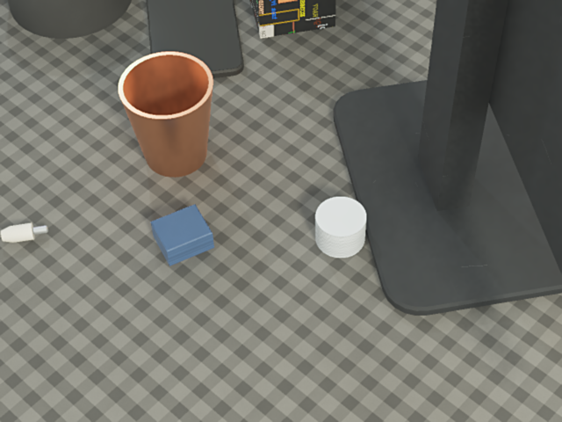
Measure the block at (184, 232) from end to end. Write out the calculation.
Physical span ≈ 3.8 cm
Opposite edges: (158, 244), (206, 224)
Span in the image = √((206 − 158)² + (244 − 224)²) = 52 px
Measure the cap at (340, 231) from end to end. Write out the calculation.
Physical span ≈ 4.4 cm
Opposite edges: (340, 197), (340, 257)
Span in the image = 257 − 197 = 60 px
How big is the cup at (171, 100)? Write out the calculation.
Physical span ≈ 9.4 cm
Opposite edges: (153, 55), (198, 168)
Span in the image = √((198 − 153)² + (168 − 55)²) = 122 px
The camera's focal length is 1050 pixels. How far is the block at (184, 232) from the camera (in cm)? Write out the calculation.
Distance = focal length × physical span ÷ span in the image = 1050 × 3.8 ÷ 52 = 76.7 cm
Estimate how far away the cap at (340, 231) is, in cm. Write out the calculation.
Distance = focal length × physical span ÷ span in the image = 1050 × 4.4 ÷ 60 = 77.0 cm
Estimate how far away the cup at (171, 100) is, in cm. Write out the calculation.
Distance = focal length × physical span ÷ span in the image = 1050 × 9.4 ÷ 122 = 80.9 cm
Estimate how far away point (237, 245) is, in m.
0.78
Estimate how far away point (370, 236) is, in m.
0.77
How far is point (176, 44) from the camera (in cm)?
90.2
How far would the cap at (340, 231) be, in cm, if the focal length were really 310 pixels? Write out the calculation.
Distance = focal length × physical span ÷ span in the image = 310 × 4.4 ÷ 60 = 22.7 cm
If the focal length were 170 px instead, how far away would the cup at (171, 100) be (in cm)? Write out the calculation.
Distance = focal length × physical span ÷ span in the image = 170 × 9.4 ÷ 122 = 13.1 cm
